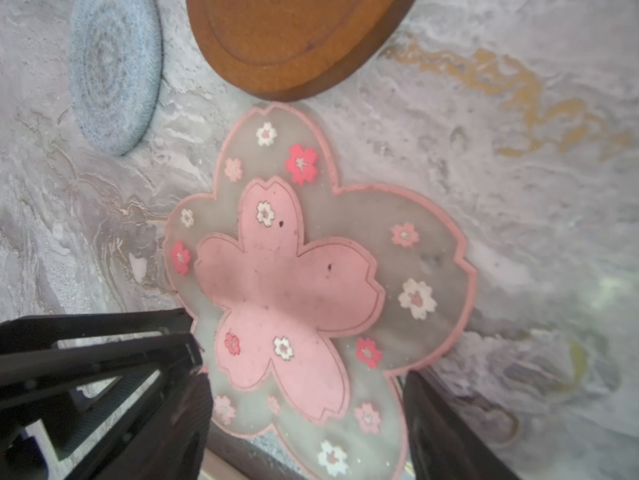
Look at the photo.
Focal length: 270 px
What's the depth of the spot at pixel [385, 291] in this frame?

9.8 cm.

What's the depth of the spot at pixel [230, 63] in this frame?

11.2 cm.

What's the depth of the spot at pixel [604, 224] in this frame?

7.3 cm.

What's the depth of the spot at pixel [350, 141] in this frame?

10.0 cm.

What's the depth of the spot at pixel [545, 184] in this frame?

7.7 cm.

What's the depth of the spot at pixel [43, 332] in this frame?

11.9 cm.

